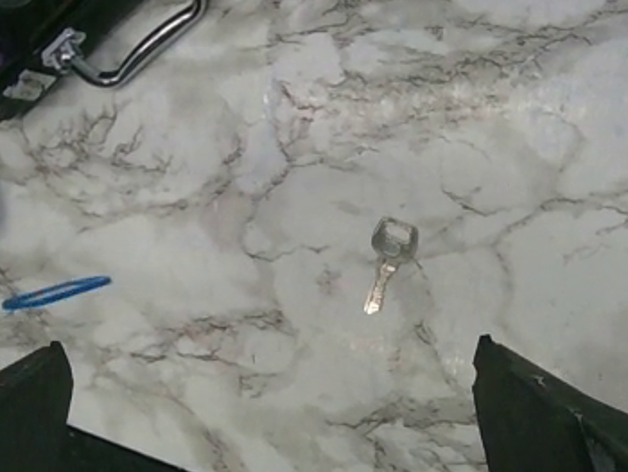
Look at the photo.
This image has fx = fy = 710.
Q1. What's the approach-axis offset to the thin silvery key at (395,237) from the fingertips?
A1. The axial distance from the jaws to the thin silvery key at (395,237) is 16.9 centimetres.

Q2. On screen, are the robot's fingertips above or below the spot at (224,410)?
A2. In the photo, the robot's fingertips are above the spot at (224,410).

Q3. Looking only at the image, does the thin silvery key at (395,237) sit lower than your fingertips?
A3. No.

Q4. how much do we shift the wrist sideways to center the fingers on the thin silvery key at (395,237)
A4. The side offset from the fingertips to the thin silvery key at (395,237) works out to 5.8 centimetres to the right.

